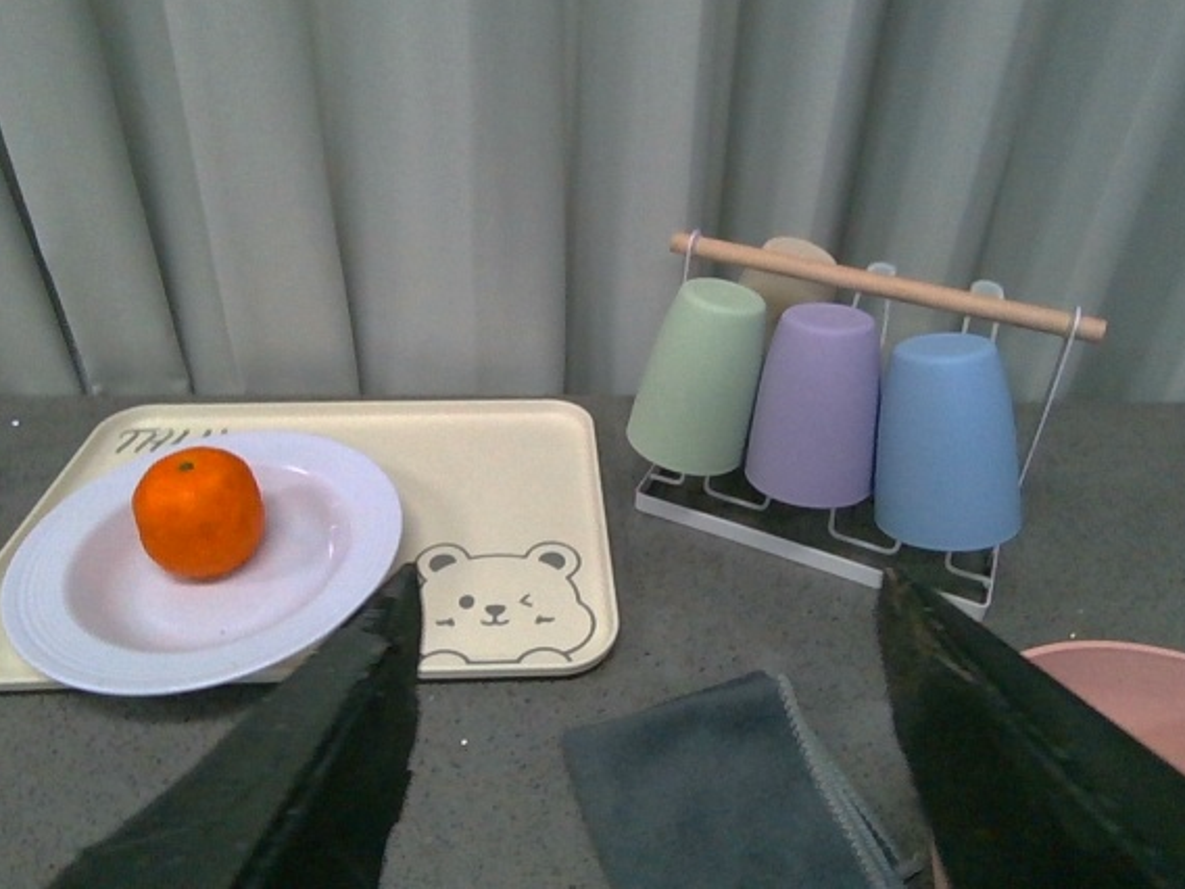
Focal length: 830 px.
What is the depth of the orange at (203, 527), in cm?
49.7
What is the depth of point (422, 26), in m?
0.554
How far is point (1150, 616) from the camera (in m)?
0.503
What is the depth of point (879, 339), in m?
0.488
